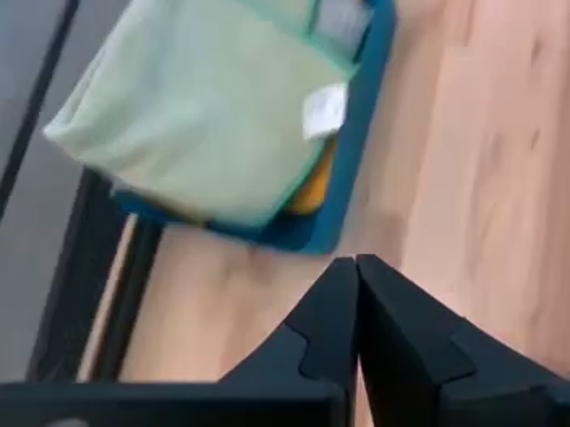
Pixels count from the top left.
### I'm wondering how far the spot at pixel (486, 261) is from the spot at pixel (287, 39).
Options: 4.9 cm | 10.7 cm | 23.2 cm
23.2 cm

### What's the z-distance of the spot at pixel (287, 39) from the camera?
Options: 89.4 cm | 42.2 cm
42.2 cm

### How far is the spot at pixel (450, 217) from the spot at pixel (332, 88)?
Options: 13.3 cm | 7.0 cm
13.3 cm

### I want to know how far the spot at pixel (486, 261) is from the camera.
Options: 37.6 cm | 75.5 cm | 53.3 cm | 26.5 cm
37.6 cm

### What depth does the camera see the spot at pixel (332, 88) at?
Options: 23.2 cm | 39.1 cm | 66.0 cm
39.1 cm

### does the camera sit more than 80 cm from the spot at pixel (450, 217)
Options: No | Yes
No

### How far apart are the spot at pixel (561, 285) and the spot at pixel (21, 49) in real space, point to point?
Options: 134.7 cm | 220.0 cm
220.0 cm

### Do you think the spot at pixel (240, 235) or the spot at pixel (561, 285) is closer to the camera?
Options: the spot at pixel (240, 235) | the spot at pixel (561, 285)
the spot at pixel (561, 285)

